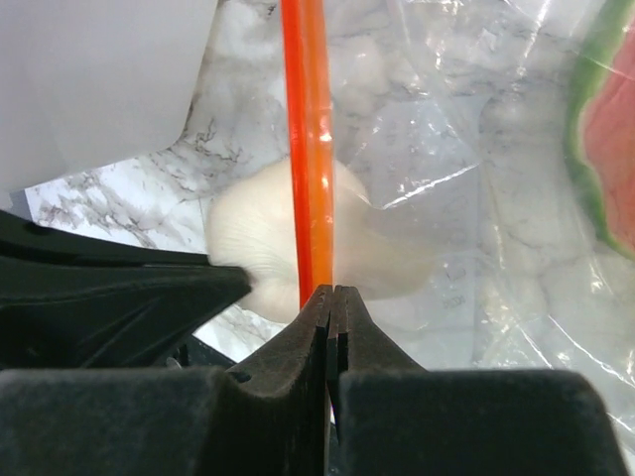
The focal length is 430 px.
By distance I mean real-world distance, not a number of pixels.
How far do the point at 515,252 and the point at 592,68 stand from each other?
0.094 metres

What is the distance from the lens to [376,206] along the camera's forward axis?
243 millimetres

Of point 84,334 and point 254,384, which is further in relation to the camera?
point 84,334

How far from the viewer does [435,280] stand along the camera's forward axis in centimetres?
23.3

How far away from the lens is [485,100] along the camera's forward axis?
18.7 centimetres

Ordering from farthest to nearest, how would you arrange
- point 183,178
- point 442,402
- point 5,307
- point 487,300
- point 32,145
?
point 183,178
point 32,145
point 487,300
point 5,307
point 442,402

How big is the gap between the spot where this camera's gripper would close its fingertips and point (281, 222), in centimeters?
4.2

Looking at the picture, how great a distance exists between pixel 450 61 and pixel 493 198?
66mm

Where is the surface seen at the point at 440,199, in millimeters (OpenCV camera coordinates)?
(63, -20, 217)

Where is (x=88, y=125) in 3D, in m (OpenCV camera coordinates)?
(-0.134, -0.066, 0.264)

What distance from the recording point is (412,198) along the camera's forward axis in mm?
227

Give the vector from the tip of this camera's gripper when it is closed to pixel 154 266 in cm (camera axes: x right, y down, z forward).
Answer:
(-7.2, -0.8, 2.9)

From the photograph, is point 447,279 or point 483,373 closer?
point 483,373

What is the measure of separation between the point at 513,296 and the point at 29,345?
20.6cm

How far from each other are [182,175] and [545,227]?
27.9cm

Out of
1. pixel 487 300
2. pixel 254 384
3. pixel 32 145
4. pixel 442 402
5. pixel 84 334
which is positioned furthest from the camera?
pixel 32 145

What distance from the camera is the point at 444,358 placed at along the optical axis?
24.6 centimetres

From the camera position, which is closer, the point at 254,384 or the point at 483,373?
the point at 483,373

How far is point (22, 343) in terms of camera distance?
16.1 cm

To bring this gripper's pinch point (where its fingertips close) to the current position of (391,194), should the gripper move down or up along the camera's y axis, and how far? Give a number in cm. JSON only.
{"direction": "up", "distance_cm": 4.3}

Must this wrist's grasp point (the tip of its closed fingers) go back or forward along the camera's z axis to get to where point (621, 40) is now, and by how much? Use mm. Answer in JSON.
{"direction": "back", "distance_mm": 32}

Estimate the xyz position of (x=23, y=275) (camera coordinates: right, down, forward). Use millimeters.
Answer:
(-98, 12, 152)

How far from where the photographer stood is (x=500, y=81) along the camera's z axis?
0.592 ft

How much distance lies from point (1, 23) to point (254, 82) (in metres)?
0.128

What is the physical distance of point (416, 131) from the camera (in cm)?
21.4

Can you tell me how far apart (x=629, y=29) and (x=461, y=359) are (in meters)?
0.179

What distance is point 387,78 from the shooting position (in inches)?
8.47
